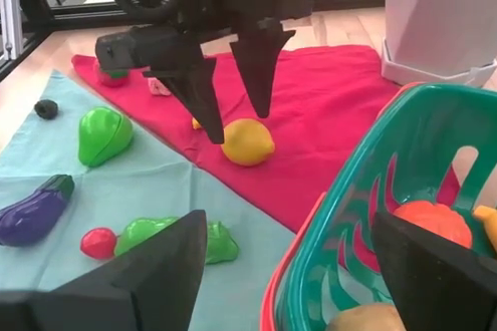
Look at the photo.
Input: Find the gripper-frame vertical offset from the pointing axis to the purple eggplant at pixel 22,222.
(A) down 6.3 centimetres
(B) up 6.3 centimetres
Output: A
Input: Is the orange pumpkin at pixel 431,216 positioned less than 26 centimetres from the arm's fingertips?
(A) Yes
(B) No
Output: A
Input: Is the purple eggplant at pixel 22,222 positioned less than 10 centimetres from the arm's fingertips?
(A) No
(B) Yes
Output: A
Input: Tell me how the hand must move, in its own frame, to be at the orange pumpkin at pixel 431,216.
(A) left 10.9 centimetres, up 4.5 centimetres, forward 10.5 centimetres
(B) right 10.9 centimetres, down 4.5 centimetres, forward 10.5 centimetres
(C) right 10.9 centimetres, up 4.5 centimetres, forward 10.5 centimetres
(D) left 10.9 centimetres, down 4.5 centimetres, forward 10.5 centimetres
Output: B
